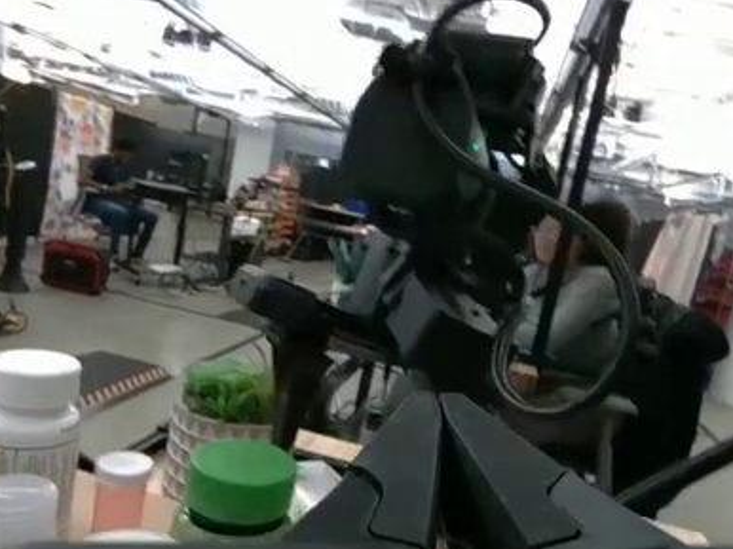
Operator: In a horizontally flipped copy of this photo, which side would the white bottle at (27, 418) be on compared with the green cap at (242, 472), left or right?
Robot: right
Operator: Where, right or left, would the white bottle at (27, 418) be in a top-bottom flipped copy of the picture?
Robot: left
